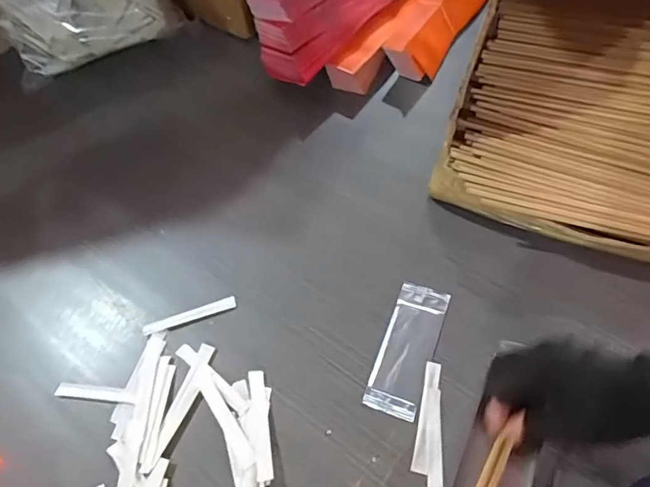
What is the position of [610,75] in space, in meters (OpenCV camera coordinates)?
(0.331, -0.195, 0.555)

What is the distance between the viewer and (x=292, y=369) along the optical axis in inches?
18.19

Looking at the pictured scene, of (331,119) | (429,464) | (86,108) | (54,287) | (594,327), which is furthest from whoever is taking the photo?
(86,108)

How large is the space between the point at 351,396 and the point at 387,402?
0.03 meters

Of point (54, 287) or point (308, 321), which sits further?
point (54, 287)

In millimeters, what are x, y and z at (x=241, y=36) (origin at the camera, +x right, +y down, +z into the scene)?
(-119, -299, 709)

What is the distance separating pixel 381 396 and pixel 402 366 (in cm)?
3.4

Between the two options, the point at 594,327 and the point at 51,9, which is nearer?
the point at 594,327

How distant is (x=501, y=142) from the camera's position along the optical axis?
51.7 centimetres

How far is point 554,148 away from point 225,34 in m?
0.49

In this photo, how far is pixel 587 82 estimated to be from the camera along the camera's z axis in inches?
21.90

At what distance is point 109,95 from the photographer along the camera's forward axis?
0.68 meters

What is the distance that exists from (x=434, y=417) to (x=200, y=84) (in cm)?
49.0

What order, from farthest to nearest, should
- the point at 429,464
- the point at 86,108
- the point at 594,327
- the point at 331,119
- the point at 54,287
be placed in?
the point at 86,108 > the point at 331,119 > the point at 54,287 > the point at 594,327 > the point at 429,464

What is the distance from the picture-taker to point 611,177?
473 millimetres

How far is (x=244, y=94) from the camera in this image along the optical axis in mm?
661

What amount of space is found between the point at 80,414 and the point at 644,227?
1.770 ft

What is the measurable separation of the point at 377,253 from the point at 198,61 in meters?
0.37

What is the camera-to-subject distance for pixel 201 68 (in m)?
0.66

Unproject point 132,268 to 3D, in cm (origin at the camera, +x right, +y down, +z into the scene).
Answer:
(-20.5, 2.6, 53.9)

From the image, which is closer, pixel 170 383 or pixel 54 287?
pixel 170 383

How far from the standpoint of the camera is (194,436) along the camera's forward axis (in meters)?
0.44

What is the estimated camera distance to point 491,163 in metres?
0.49
